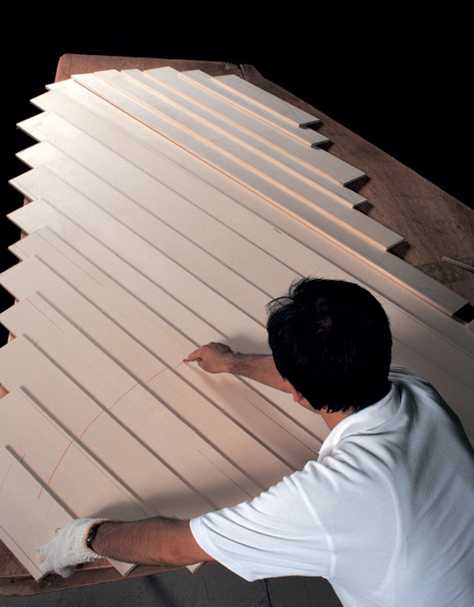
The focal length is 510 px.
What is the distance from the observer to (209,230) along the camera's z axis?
2111mm

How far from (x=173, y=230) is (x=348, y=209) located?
81 centimetres

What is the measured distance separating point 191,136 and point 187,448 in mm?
1678

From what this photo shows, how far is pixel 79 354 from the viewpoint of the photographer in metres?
1.67

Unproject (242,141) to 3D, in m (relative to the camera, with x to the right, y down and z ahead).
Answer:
(0.03, -0.82, 2.55)

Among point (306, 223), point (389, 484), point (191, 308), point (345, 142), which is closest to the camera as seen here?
point (389, 484)

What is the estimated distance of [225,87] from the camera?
297 cm

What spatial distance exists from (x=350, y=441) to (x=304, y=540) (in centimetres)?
22

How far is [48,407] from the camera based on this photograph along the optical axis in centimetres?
154

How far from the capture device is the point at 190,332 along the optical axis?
178cm

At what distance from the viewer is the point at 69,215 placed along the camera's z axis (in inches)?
82.7

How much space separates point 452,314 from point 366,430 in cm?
104

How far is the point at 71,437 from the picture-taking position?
1.47 m

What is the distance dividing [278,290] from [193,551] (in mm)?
1058

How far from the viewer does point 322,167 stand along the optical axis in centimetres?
247

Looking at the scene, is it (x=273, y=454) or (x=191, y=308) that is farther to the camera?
(x=191, y=308)

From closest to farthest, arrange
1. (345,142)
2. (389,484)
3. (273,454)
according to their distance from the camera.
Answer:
(389,484) < (273,454) < (345,142)

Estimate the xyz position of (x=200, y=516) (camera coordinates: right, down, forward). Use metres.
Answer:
(-0.08, 0.45, 1.07)

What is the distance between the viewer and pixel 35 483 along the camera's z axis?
138 cm

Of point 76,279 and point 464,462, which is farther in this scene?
point 76,279

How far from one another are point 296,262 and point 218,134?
0.96m

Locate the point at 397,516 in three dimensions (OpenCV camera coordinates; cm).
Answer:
(30, 40, 96)

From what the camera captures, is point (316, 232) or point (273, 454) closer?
point (273, 454)
